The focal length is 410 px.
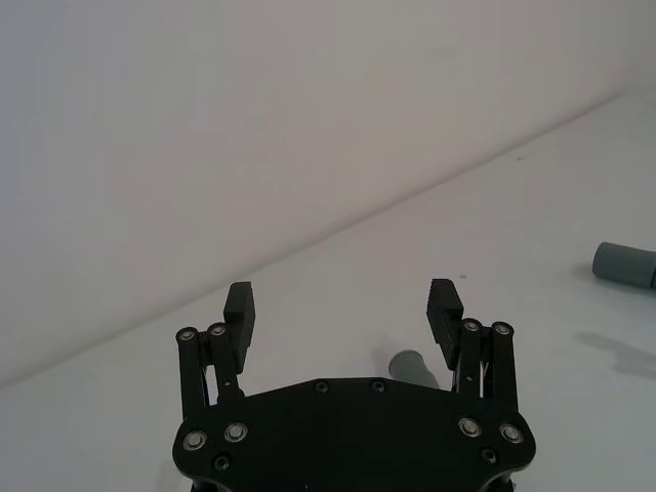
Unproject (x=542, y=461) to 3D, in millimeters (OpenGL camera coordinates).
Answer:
(115, -114, -212)

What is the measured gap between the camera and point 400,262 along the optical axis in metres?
0.381

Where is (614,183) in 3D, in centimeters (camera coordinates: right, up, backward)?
(33.7, 7.5, -46.8)

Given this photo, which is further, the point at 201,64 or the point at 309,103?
the point at 309,103

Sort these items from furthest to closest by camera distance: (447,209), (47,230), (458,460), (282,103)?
1. (447,209)
2. (282,103)
3. (47,230)
4. (458,460)

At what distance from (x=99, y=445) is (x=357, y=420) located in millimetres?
230

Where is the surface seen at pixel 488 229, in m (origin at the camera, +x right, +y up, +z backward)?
(0.165, 0.019, -0.413)

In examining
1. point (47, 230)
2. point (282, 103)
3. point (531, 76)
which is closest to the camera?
point (47, 230)

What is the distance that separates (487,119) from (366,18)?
9.99 inches

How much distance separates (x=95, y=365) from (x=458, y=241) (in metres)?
0.338

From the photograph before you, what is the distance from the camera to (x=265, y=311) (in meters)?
0.344

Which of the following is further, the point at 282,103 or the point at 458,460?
the point at 282,103

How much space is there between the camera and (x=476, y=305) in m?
0.319

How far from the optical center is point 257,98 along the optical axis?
34.7 centimetres

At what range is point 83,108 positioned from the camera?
276 mm

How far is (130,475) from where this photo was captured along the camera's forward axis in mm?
232

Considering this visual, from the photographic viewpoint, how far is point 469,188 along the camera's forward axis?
1.637ft

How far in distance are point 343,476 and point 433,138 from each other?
18.57 inches

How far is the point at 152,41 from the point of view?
28.4 centimetres

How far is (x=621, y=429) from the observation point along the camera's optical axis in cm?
22.2

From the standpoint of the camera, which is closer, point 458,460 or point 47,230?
point 458,460

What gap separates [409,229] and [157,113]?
0.264 metres

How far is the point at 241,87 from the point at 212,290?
18.5 cm
